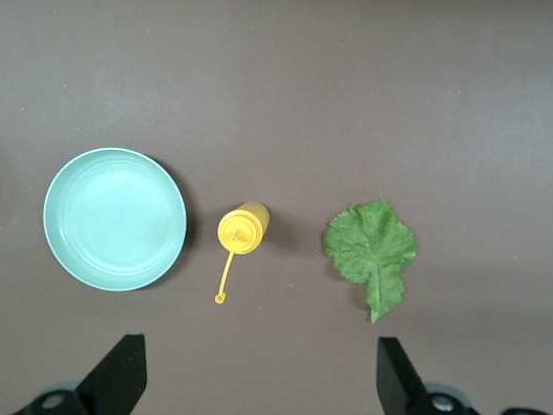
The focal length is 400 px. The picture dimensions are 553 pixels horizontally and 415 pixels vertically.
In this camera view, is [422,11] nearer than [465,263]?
Yes

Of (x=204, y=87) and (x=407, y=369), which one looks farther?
(x=204, y=87)

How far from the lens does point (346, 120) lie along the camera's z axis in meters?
0.538

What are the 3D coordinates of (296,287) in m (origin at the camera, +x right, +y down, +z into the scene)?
(0.029, 0.114, 0.568)

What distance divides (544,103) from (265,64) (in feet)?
1.257

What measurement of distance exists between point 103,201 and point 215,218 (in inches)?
6.31

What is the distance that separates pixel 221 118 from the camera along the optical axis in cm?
54.8

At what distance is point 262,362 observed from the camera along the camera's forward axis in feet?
1.914

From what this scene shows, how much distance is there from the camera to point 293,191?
21.79 inches

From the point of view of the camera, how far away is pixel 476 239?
544 mm

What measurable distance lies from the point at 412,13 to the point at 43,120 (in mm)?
532

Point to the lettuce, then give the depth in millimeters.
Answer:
[371, 247], 547 millimeters

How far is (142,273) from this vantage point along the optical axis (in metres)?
0.564

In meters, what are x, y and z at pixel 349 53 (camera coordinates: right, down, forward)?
(0.099, -0.209, 0.527)

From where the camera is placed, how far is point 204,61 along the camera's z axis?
1.776 feet

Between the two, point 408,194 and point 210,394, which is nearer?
point 408,194

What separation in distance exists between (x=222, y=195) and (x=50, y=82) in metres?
0.289

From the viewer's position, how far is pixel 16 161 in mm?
574
